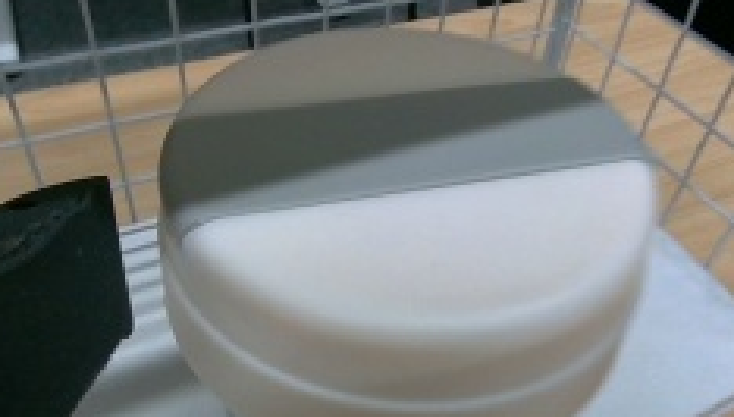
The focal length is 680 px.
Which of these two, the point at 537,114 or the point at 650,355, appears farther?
the point at 650,355

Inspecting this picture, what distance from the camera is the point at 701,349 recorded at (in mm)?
223

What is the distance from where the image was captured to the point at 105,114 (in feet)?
1.07

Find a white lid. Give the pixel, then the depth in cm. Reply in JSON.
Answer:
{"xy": [409, 230], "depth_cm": 9.2}

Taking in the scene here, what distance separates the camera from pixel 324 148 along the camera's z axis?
0.10 meters

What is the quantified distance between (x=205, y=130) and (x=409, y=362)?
4.8 cm

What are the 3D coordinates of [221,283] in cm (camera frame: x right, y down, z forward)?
(-1.9, 1.0, 8.9)

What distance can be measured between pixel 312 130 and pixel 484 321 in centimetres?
4.2

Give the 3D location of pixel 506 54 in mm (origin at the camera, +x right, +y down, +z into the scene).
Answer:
(26, -29, 126)

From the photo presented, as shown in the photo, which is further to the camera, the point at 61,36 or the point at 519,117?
the point at 61,36

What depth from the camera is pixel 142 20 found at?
65.49 inches

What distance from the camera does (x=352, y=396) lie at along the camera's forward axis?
0.09 meters

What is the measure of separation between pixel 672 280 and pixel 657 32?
236 mm

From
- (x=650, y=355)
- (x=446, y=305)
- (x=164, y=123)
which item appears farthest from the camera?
(x=164, y=123)

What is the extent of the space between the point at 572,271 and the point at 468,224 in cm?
1.5

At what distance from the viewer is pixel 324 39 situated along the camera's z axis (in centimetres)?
12.6

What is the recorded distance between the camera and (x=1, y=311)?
0.07 meters

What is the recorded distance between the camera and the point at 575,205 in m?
0.10
